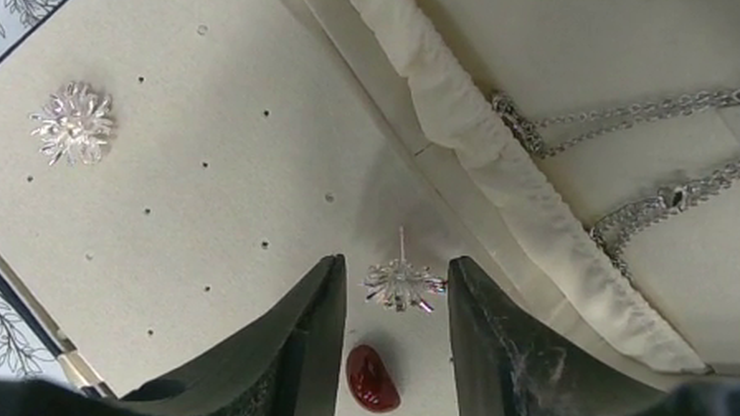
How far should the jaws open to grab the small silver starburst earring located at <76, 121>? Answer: Around 1.9 cm
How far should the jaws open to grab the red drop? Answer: Around 1.0 cm
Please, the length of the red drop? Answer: Around 1.7 cm
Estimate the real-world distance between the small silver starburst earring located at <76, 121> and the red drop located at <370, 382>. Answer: Around 9.7 cm
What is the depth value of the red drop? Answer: Around 16.1 cm
